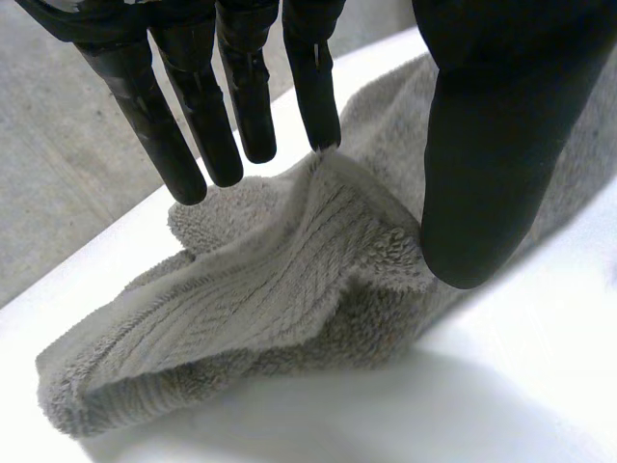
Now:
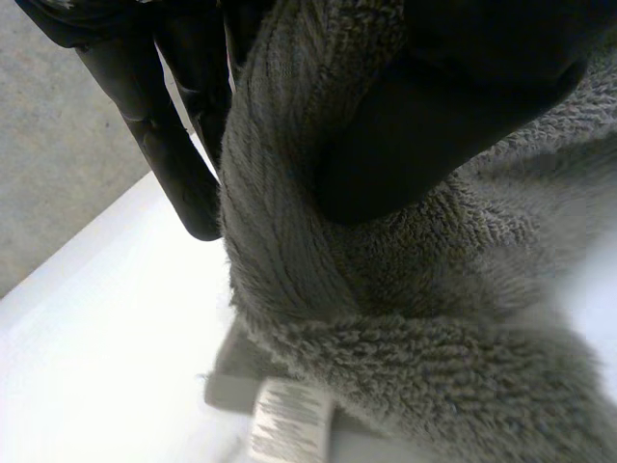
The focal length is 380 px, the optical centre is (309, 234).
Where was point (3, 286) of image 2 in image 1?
out of view
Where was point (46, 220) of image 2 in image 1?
out of view
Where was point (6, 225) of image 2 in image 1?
out of view
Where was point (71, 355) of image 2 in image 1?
out of view
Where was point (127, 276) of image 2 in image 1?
out of view
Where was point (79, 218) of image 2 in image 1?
out of view
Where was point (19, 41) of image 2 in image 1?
out of view
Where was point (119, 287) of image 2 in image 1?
out of view
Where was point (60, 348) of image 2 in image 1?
out of view
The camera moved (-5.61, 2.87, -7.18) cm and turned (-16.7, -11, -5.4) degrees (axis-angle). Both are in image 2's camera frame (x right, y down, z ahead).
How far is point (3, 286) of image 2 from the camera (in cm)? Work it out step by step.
Same point in image 1: out of view, so can't triangulate
Depth: about 61.4 cm
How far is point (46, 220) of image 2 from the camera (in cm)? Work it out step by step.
Same point in image 1: out of view, so can't triangulate
Depth: about 61.8 cm
